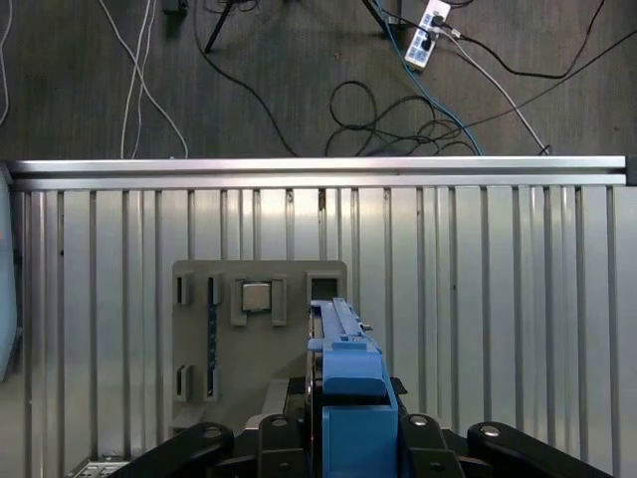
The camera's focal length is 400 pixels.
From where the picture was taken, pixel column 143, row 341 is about 18.8 inches away.
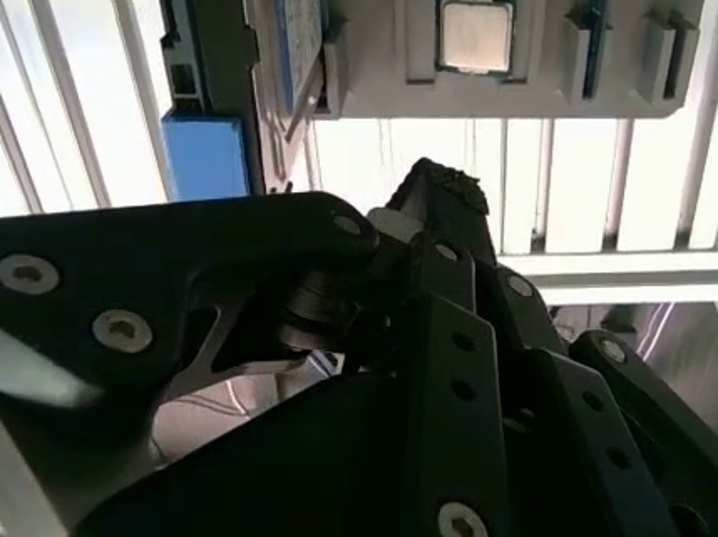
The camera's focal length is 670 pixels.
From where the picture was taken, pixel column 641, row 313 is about 55.5 inches away.
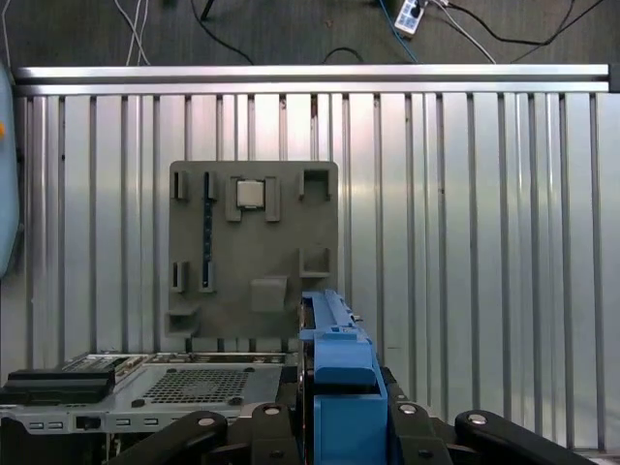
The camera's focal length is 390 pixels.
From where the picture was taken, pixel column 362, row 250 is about 19.0 inches away.
